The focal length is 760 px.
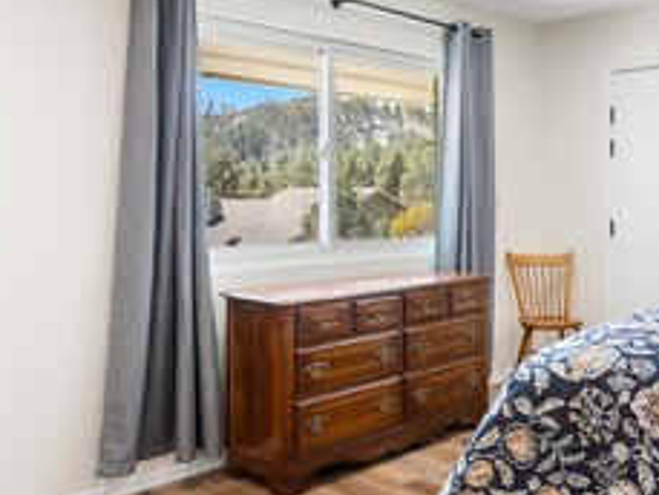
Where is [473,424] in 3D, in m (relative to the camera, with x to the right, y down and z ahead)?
(0.80, 0.94, 4.10)

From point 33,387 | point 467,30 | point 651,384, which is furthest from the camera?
point 467,30

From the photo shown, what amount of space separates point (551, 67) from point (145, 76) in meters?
2.79

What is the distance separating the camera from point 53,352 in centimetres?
336

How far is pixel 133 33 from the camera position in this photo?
132 inches

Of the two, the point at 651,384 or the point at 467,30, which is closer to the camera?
the point at 651,384

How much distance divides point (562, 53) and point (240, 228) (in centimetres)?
249

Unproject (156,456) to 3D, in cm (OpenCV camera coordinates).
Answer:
(-66, 85, 357)

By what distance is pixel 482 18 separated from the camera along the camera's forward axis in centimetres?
465

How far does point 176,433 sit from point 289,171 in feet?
4.35

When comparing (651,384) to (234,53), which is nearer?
(651,384)

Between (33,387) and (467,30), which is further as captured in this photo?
(467,30)

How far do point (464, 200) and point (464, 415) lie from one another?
1202 mm

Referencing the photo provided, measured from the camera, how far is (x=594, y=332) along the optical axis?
2.11 m

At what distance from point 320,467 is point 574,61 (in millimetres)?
3019

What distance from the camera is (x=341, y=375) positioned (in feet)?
11.4

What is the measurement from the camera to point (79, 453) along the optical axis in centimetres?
344

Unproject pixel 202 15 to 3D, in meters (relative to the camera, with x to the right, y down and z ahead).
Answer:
(-0.53, -1.06, 3.61)

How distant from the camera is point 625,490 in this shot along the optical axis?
1.72 metres

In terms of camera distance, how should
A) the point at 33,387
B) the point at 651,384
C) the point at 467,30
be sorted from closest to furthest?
the point at 651,384 → the point at 33,387 → the point at 467,30

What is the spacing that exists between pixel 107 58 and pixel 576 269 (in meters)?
3.08

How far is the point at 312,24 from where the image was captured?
12.9ft

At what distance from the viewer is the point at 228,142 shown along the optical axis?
380 cm
